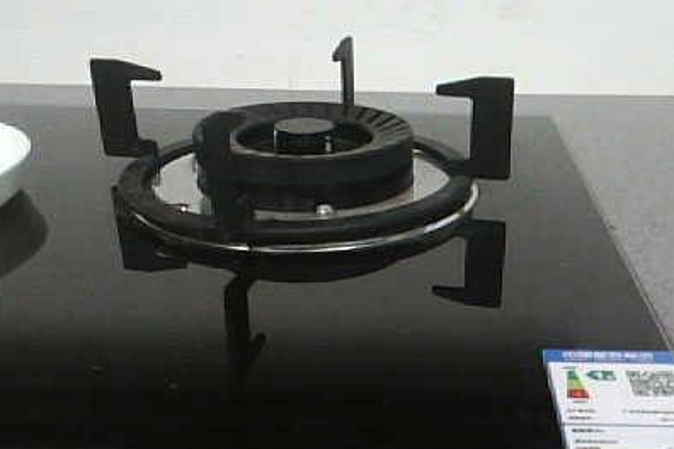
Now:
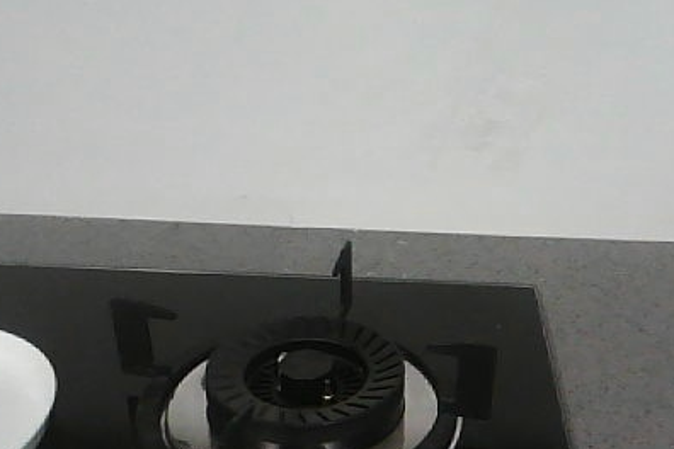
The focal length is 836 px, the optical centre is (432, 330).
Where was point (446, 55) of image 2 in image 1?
out of view
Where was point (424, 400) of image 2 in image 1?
[434, 176]
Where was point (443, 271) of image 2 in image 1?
[453, 112]
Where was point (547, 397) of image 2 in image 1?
[570, 181]
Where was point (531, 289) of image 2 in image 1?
[546, 118]
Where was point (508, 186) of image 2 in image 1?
[519, 36]
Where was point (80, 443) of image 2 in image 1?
[57, 206]
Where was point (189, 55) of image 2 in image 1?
out of view
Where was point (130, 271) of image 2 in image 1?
hidden
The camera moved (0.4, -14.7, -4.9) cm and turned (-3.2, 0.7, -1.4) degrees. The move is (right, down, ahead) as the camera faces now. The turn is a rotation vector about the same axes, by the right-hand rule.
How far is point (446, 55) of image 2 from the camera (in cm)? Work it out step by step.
Same point in image 1: out of view, so can't triangulate
Estimated depth ≈ 64.4 cm
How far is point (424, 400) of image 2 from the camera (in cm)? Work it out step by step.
Same point in image 1: (434, 176)
Lens distortion: small
Corrected for the turn = (434, 176) rotated by (3.2, -0.7, 1.4) degrees = (428, 127)
Shift in y = 127 − 400 = -273 px
Pixels from centre = 127 − 330 = -203 px
Depth = (focal length × move down − pixels from centre × move ahead) ÷ shift = (836 × (-14.7) − (-203) × (-4.9)) ÷ (-273) = (-12289.2 − 994.7) ÷ (-273) = -13283.9 ÷ (-273) = 48.7 cm
